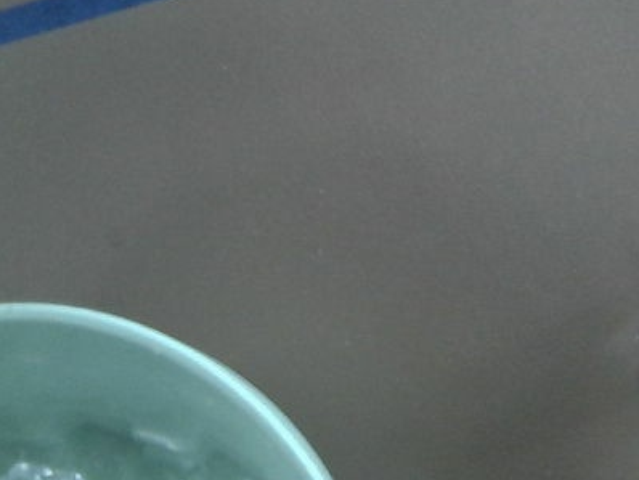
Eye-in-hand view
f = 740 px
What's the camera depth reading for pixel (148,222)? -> 20.0 centimeters
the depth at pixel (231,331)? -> 19.3 centimeters
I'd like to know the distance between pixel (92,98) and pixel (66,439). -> 8.9 centimeters
